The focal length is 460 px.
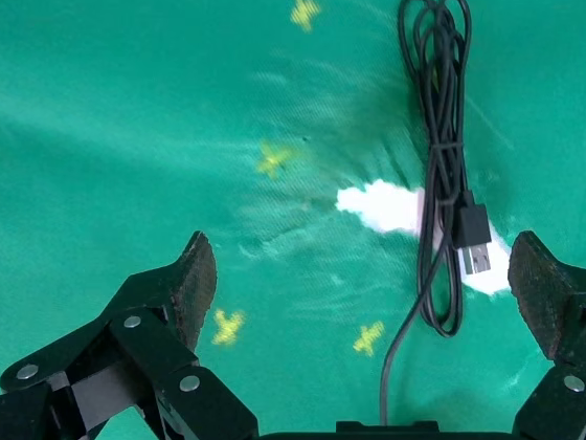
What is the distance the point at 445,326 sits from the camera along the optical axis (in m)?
0.210

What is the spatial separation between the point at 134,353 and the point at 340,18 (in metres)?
0.166

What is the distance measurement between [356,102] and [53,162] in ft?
0.409

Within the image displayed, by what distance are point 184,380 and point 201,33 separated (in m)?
0.151

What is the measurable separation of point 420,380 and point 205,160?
137mm

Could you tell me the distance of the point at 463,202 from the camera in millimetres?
194

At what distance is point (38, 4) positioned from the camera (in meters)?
0.180

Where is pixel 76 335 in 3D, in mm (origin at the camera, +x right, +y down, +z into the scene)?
(-46, 25, 102)

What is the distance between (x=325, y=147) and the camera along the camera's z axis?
7.80 inches

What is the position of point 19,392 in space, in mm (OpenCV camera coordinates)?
(-48, 31, 85)

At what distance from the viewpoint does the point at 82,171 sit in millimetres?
183

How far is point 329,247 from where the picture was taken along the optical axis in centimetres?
19.9

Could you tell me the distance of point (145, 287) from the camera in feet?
0.384

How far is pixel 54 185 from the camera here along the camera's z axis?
0.596 ft

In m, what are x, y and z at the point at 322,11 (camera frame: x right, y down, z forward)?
(0.013, -0.091, 0.198)

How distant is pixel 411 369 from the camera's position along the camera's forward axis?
0.677 feet

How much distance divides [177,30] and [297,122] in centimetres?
6.0

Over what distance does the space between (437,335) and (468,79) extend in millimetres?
122
